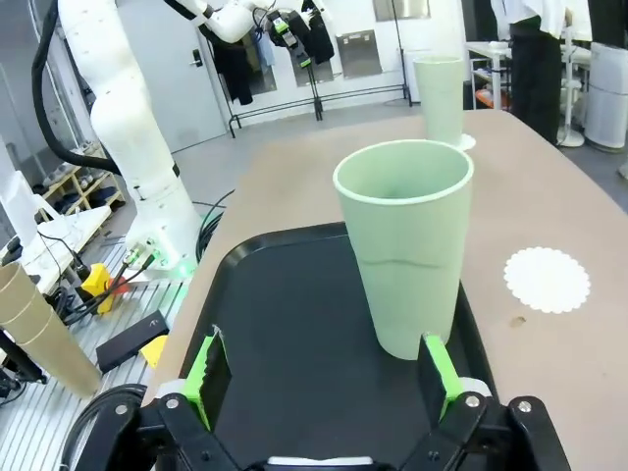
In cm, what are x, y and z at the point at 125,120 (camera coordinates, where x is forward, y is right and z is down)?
(50.9, -32.4, -20.9)

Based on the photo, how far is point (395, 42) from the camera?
333.9cm

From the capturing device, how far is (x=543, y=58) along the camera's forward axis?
4.961 ft

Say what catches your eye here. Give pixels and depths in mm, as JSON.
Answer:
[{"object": "bare coaster", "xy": [547, 279], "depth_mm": 310}, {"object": "end cup", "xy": [443, 99], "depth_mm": 526}]

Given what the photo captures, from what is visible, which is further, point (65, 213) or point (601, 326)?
point (65, 213)

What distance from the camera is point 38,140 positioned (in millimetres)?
2419

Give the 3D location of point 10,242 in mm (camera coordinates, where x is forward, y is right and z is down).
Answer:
(870, -1033, -10)

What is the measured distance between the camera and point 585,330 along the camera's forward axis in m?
0.25

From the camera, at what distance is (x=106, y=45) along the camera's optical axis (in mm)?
471

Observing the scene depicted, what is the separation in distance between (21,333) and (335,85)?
12.474 feet

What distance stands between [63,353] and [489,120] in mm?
897

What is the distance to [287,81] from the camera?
359.1 centimetres

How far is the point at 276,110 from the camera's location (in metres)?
3.78

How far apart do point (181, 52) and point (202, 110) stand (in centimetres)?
73.0

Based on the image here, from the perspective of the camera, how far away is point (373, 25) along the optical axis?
3234 millimetres

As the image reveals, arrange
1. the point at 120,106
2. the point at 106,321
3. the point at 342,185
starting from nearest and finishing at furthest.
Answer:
the point at 342,185 < the point at 120,106 < the point at 106,321

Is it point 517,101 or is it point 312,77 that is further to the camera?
point 312,77

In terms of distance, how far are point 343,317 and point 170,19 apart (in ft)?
13.38
